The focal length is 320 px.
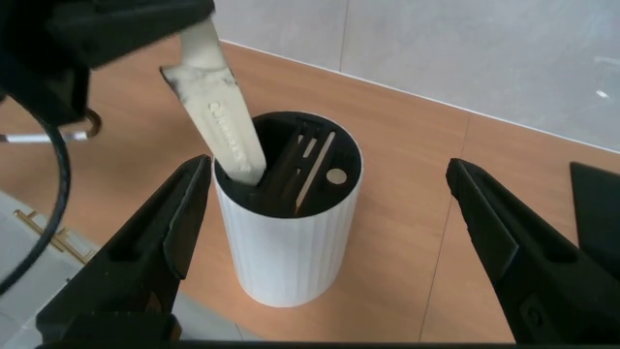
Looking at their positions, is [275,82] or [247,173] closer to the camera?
[247,173]

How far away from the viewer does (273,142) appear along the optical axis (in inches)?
13.85

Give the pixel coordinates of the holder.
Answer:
(291, 242)

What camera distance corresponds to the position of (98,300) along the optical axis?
0.068m

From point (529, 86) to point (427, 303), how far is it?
1.531 ft

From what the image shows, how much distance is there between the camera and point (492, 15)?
548 mm

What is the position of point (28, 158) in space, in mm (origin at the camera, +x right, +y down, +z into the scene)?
(-522, -30, 586)

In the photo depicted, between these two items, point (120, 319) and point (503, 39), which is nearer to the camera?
point (120, 319)

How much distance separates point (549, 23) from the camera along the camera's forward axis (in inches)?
20.42

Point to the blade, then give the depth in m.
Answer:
[222,107], 0.246 m

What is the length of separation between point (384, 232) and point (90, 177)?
20.18 inches

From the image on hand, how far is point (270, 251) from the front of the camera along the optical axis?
0.305m

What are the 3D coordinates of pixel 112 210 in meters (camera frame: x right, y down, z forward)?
(-0.314, 0.059, 0.506)

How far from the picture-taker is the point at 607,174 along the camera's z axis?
0.582 metres

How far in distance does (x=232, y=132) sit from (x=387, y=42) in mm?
527

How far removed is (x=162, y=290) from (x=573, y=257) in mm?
110

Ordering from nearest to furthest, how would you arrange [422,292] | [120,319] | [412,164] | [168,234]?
[120,319] < [168,234] < [422,292] < [412,164]

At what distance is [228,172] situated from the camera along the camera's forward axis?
0.959 feet

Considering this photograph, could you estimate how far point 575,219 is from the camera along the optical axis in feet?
1.690
